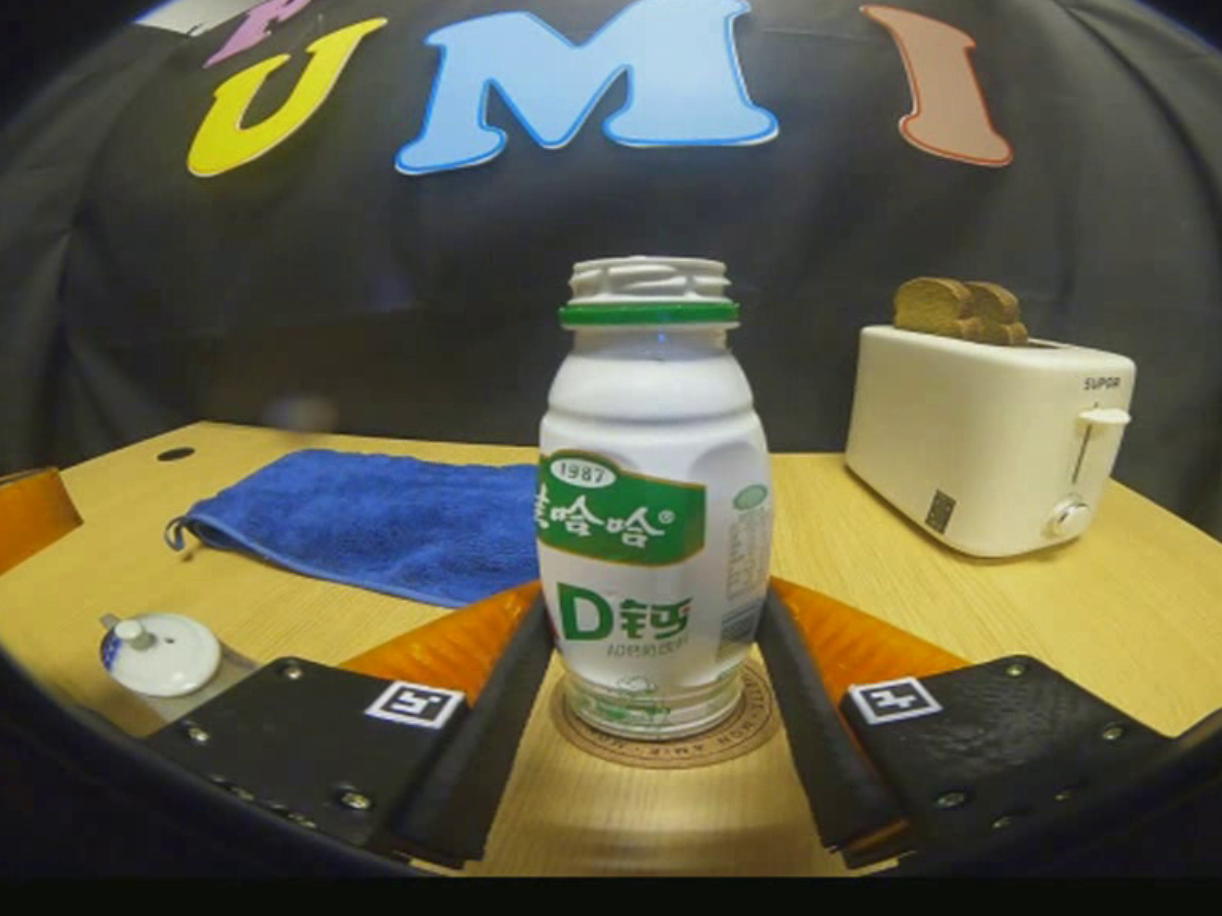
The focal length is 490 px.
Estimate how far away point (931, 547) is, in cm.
28.3
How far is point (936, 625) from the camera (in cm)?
20.6
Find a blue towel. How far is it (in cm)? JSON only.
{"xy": [410, 528], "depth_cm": 28.4}
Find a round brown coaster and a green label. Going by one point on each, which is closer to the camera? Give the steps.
Round brown coaster: pixel (743, 730), depth: about 14.1 cm
Green label: pixel (615, 515), depth: about 9.9 cm
Depths: 9.9 < 14.1
Answer: green label
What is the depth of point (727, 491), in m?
0.102
